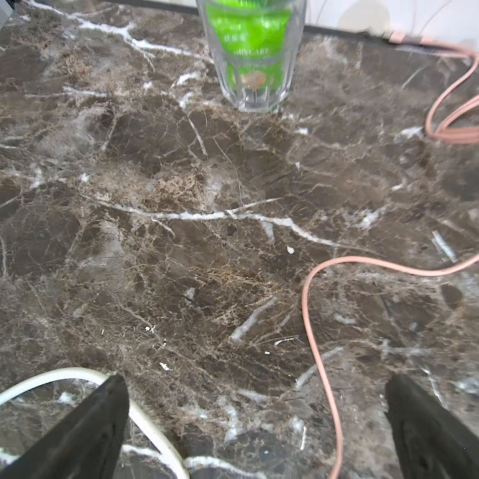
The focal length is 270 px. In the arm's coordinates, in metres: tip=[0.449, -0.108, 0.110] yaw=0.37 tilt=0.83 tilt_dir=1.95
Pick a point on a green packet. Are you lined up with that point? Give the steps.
Green packet: pixel (250, 34)
Going straight down, the gripper lands at: (258, 369)
Offset right in the image ≈ -0.004 m
Offset up in the image ≈ 0.204 m
Image right, in the arm's axes = (cos(yaw), sin(yaw)) = (cos(0.37), sin(0.37)) = (0.932, 0.362)
Image up, in the arm's axes = (-sin(yaw), cos(yaw)) = (-0.362, 0.932)
Move = offset right · image right + offset up · image up = -0.004 · (0.932, 0.362) + 0.204 · (-0.362, 0.932) = (-0.078, 0.189) m
New position = tip + move = (0.449, -0.108) + (-0.078, 0.189) = (0.371, 0.081) m
Distance to move = √((-0.078)² + 0.189²) = 0.204 m
Lined up (within 0.02 m)? 0.204 ≥ 0.02, so no
